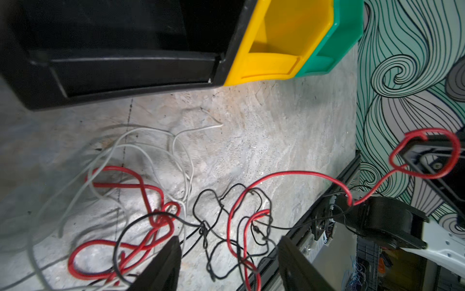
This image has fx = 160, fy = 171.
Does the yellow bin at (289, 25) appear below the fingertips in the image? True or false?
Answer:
False.
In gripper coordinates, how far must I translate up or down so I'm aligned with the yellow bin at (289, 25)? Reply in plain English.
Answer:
For the arm to point straight at the yellow bin at (289, 25), its up/down shift in the gripper frame is 12.4 centimeters up.
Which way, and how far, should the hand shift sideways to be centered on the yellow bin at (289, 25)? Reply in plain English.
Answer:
The side-to-side move that centers the gripper on the yellow bin at (289, 25) is 7.5 centimeters right.
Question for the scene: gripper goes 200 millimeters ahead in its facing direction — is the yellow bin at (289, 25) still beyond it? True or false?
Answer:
False
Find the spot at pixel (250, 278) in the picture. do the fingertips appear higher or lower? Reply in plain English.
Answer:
In the picture, the fingertips appear higher than the spot at pixel (250, 278).
